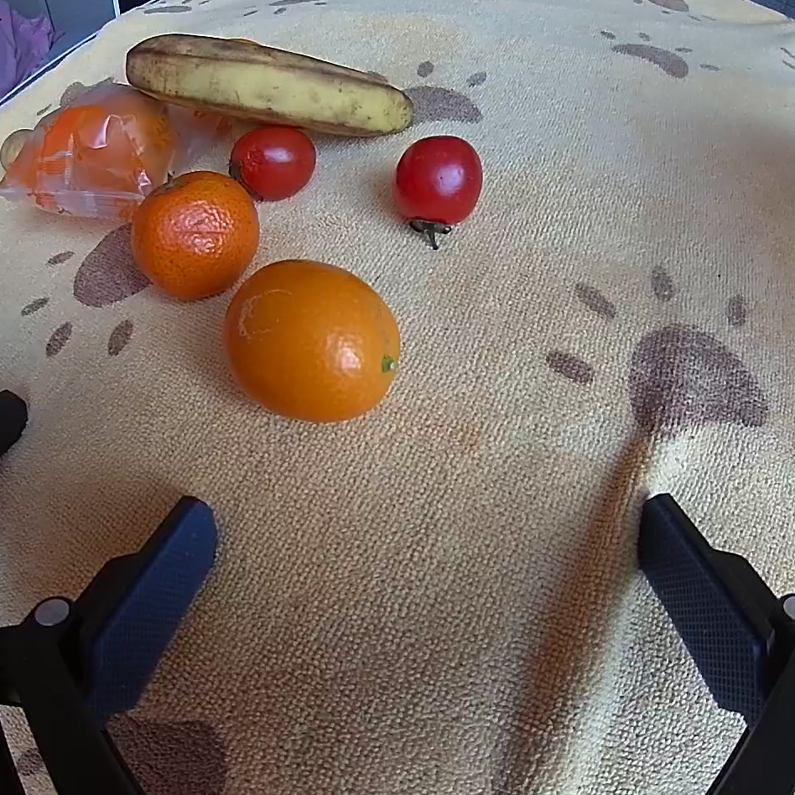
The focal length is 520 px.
### I'm about to grab the orange near (312,340). How wide is it? Report lengths in meters.
Approx. 0.039m.

### the depth at the blanket near (424,676)? Report lengths in meters.
Approx. 0.089m.

### What's the spatial distance between the blanket near (424,676) and the orange near (312,340)? Report lengths in meters.
Approx. 0.072m.

